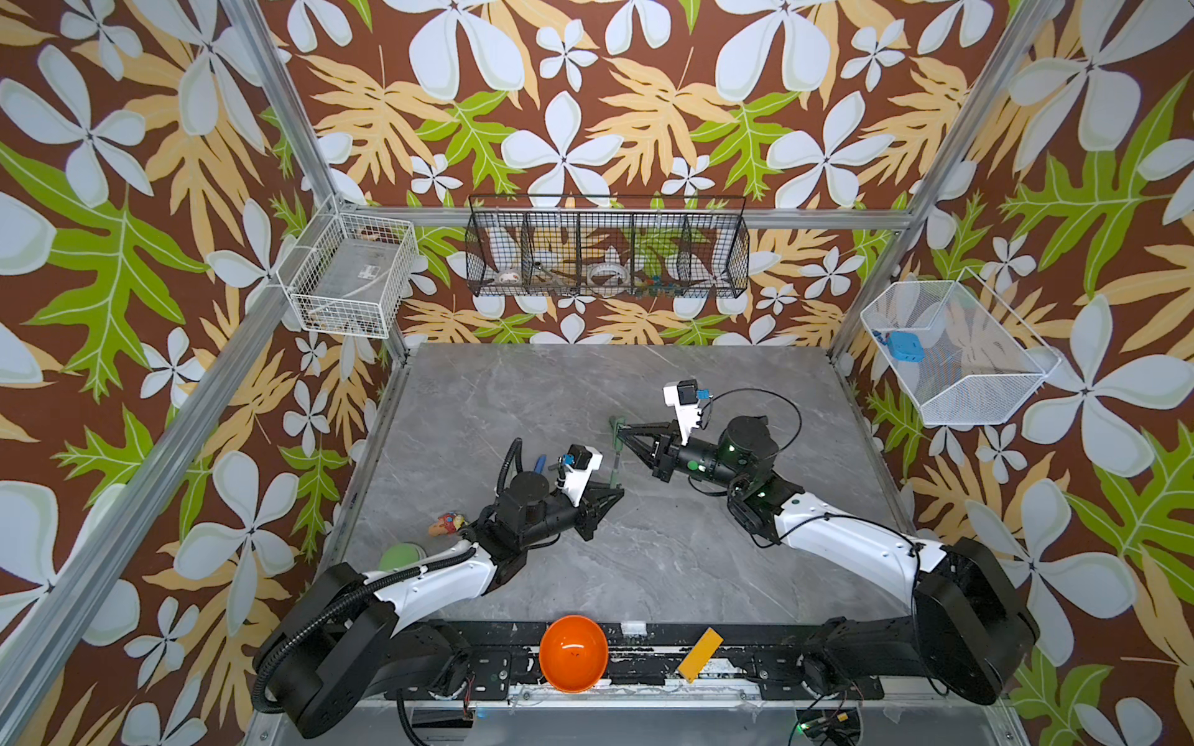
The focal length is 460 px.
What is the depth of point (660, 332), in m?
1.23
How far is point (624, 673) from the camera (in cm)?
76.3
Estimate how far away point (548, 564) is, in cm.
87.3
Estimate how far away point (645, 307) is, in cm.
116.8
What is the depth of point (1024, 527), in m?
0.71
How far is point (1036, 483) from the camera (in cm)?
68.3
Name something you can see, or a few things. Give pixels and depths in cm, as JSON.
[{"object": "dark green pen", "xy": [610, 485], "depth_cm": 77.4}, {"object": "black base rail", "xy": [509, 661], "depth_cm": 76.6}, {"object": "yellow block", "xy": [698, 660], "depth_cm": 76.8}, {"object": "orange bowl", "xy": [573, 650], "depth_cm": 77.0}, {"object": "black wire basket", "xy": [548, 247], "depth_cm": 101.4}, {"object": "blue object in basket", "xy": [903, 345], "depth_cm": 87.2}]
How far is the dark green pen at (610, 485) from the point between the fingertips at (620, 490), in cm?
3.2
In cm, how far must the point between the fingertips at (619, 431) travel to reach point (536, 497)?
17.5
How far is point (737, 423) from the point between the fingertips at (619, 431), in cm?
19.0
